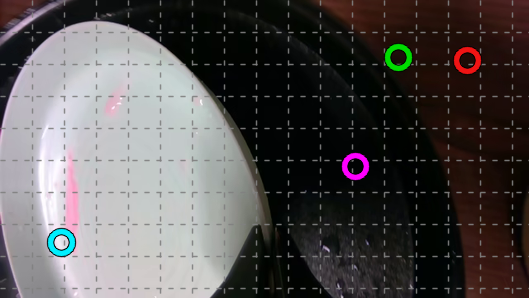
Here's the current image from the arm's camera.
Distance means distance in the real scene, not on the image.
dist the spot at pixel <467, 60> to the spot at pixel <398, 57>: 3.9 cm
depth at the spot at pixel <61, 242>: 17.2 cm
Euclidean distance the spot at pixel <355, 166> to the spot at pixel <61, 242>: 19.2 cm
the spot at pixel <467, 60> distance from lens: 15.9 cm
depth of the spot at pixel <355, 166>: 15.7 cm
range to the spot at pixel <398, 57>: 16.5 cm
